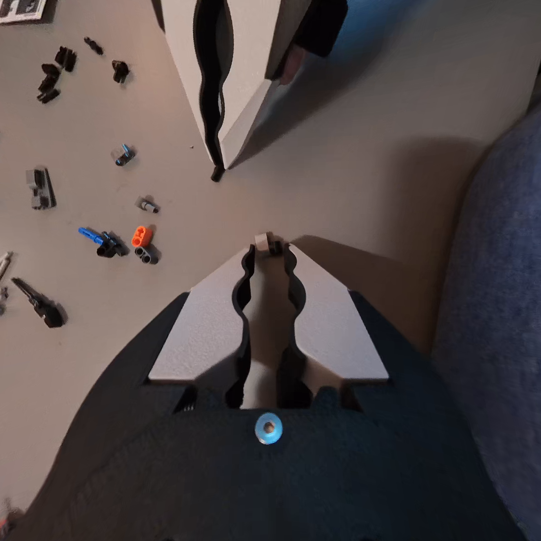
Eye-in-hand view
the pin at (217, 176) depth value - 16.3cm.
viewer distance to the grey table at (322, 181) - 15.5cm.
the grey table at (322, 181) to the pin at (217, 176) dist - 7.5cm.
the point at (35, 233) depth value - 18.2cm.
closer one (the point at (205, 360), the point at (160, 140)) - The point at (205, 360).
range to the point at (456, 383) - 9.8cm.
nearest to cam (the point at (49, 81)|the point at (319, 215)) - The point at (319, 215).
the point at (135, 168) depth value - 17.5cm.
